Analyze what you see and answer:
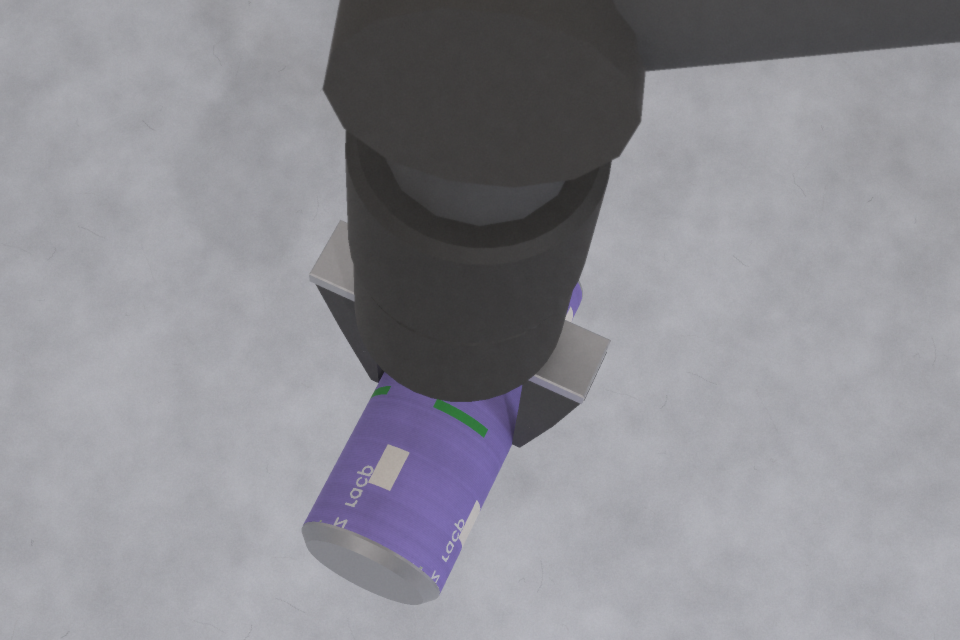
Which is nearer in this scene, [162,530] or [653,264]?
[162,530]

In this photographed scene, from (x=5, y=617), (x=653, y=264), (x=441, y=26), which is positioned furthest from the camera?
(x=653, y=264)

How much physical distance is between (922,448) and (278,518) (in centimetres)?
36.5

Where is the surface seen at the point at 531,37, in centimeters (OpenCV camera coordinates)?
(0.9, -5.2, 28.7)

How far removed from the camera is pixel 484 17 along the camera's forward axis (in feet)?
0.929

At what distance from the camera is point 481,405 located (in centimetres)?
54.0

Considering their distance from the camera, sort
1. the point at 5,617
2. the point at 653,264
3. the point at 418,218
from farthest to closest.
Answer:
the point at 653,264 > the point at 5,617 > the point at 418,218

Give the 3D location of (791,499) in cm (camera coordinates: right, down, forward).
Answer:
(17.4, 10.0, 86.9)

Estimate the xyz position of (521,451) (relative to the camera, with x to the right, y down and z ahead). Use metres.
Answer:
(0.024, 0.075, 0.883)

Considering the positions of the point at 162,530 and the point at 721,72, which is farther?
the point at 721,72

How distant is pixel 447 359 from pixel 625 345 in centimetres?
48.3

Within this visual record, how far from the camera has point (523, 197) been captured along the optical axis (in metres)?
0.370

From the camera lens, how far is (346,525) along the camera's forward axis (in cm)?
51.9

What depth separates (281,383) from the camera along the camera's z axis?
90.2 cm

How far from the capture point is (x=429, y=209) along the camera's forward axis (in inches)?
14.90

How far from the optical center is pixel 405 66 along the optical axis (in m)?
0.301

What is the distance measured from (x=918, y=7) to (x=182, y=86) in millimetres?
761

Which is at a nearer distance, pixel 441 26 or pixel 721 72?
pixel 441 26

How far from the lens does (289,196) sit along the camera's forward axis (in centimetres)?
95.5

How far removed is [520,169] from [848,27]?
0.249ft

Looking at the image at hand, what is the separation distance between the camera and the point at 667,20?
0.296 m

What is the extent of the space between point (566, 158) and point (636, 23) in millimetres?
37

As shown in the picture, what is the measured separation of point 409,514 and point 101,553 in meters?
0.392
